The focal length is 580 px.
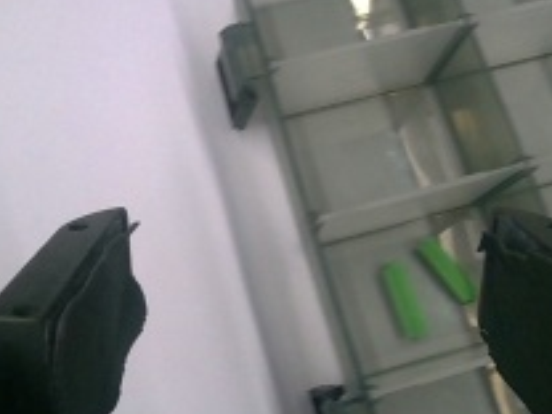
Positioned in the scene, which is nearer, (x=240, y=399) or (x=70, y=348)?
(x=70, y=348)

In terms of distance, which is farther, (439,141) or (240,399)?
(439,141)

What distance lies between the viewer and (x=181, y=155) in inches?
8.10

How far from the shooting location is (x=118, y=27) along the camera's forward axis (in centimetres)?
21.7

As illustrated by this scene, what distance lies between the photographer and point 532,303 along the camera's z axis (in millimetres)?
87

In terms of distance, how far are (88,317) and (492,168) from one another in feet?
0.492

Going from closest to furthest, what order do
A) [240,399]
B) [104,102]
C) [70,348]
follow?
[70,348] < [240,399] < [104,102]

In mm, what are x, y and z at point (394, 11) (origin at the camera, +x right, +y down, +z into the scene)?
(45, -75, 224)

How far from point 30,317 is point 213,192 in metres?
0.139

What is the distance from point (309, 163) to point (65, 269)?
0.140m

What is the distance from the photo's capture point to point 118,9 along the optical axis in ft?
0.720

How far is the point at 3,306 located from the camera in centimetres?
6.7

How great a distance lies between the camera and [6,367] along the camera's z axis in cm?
6.6

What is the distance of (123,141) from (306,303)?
86 mm

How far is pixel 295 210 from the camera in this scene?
0.616 feet

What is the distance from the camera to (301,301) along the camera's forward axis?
0.641ft

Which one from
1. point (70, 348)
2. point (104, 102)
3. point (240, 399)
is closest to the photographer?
point (70, 348)

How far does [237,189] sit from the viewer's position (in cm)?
20.4

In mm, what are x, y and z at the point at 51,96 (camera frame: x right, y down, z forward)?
(-82, -40, 208)

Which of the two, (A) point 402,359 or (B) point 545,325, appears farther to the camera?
(A) point 402,359

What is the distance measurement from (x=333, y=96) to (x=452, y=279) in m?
0.076

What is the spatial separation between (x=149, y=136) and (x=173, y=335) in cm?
7.1

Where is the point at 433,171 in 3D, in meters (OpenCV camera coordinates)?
(0.057, -0.013, 0.209)
